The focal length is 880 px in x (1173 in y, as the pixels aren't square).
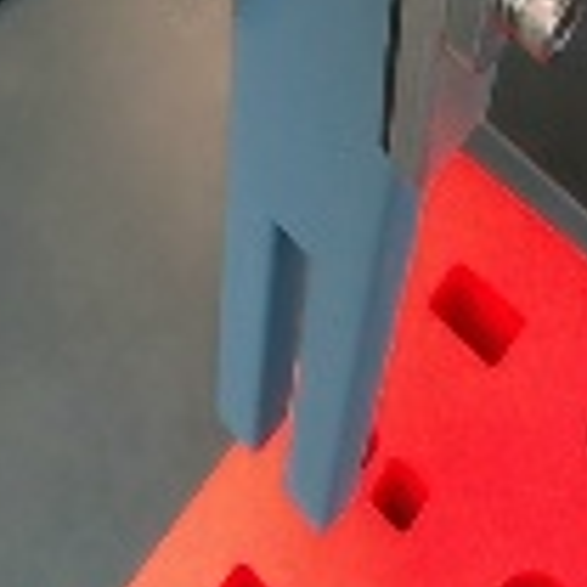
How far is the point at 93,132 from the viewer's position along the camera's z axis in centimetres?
47.8

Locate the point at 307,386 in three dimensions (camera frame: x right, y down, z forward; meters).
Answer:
(0.003, 0.016, 0.201)

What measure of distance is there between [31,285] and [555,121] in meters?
0.272

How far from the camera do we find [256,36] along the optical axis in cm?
15.5

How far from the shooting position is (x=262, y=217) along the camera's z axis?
0.594 ft

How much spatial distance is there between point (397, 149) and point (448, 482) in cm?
23.0

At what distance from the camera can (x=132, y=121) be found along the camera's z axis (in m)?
0.480

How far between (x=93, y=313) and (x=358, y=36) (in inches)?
12.61

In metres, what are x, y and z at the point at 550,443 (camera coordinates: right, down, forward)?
(0.101, 0.044, 0.352)

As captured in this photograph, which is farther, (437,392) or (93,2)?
(93,2)

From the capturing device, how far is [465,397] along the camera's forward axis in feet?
1.183

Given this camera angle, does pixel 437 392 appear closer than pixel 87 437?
Yes

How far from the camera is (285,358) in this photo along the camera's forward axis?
217 mm

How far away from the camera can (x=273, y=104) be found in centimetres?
16.1

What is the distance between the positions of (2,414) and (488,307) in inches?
8.94

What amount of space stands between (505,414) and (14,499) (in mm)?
217

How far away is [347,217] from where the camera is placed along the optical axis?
16.1cm

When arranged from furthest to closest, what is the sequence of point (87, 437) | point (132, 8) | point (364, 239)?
point (132, 8), point (87, 437), point (364, 239)

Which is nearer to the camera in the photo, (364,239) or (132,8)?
(364,239)

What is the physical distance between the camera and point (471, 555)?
0.336 metres

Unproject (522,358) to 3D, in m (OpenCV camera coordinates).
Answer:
(0.094, 0.020, 0.366)

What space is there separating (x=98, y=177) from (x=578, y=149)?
0.248 m

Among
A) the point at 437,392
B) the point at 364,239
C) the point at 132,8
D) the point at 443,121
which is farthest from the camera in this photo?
the point at 132,8
